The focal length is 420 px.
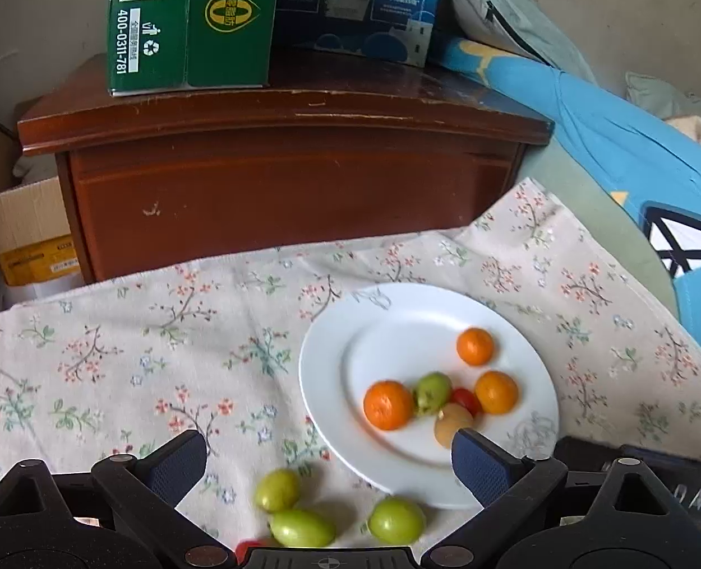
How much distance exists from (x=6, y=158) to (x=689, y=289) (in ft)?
2.76

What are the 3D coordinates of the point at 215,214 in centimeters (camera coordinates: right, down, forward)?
(-11.3, -6.1, 33.9)

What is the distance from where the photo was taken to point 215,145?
298 mm

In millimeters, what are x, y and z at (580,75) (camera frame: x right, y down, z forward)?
(296, -279, 435)

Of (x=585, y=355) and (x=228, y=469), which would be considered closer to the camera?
(x=228, y=469)

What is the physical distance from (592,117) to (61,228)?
1.892 ft

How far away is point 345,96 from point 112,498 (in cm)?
30.1

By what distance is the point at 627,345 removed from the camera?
33.7cm

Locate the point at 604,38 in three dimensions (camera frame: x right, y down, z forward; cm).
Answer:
(63.7, -64.0, 77.3)

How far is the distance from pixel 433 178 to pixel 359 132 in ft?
0.34

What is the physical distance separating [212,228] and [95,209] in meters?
0.10

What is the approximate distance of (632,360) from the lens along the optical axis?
0.33 metres

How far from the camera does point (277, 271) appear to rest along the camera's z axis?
36.8 centimetres

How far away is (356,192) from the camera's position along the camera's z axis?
385 mm

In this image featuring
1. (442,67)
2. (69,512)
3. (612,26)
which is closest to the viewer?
(69,512)

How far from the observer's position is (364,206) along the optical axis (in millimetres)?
399

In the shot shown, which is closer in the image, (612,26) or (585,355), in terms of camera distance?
(585,355)

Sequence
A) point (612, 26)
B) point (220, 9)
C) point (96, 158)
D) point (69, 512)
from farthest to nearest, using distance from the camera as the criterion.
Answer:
1. point (612, 26)
2. point (96, 158)
3. point (220, 9)
4. point (69, 512)

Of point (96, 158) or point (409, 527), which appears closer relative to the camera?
point (409, 527)

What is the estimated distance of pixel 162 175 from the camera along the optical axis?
0.29 metres

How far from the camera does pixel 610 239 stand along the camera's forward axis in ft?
1.17

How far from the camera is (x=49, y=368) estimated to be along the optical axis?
256mm

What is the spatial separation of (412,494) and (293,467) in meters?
0.08
